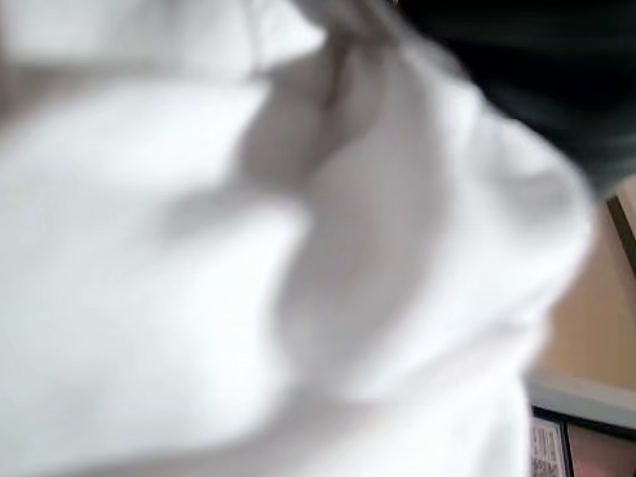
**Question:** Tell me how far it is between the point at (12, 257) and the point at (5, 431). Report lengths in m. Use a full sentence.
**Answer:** The direct distance between the point at (12, 257) and the point at (5, 431) works out to 0.044 meters.

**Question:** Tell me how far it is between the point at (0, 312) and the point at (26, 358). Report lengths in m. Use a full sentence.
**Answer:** The direct distance between the point at (0, 312) and the point at (26, 358) works out to 0.014 meters.

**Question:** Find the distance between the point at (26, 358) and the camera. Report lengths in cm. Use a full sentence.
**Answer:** From the lens, the point at (26, 358) is about 9.9 centimeters away.

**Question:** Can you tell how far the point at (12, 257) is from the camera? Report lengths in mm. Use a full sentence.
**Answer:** The point at (12, 257) is at a depth of 102 millimeters.

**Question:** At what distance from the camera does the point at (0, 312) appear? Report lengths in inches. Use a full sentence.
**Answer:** Seen from the camera, the point at (0, 312) lies at a depth of 3.9 inches.

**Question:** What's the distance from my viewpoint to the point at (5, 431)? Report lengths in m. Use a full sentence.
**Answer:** The distance from the camera to the point at (5, 431) is 0.098 meters.

